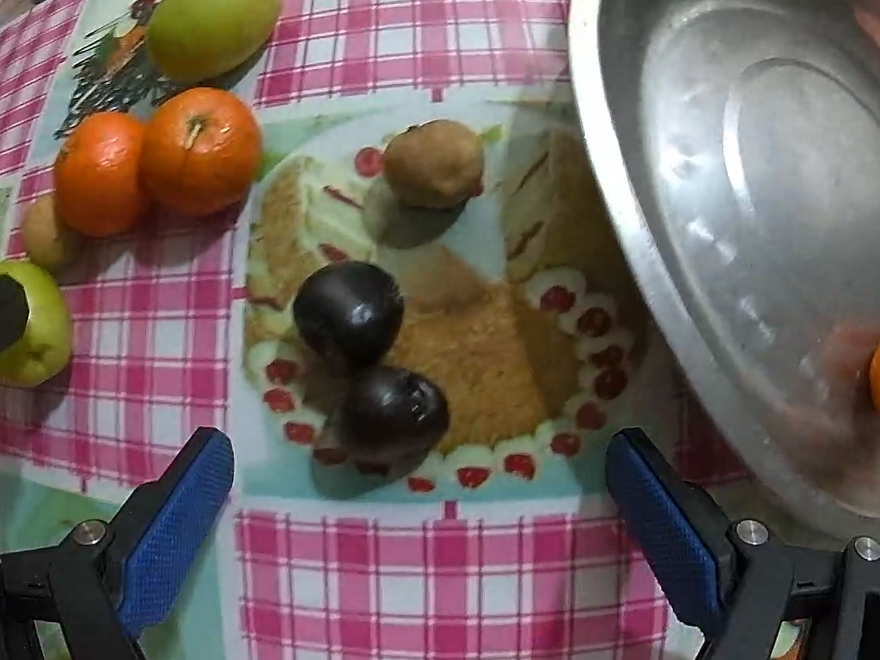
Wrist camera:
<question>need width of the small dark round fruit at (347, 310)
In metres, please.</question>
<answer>0.025 metres</answer>
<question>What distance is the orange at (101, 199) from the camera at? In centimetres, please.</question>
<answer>11.7 centimetres</answer>
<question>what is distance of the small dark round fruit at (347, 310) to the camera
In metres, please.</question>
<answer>0.107 metres</answer>
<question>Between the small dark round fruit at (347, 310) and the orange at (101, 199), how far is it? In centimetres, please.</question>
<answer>8.5 centimetres</answer>
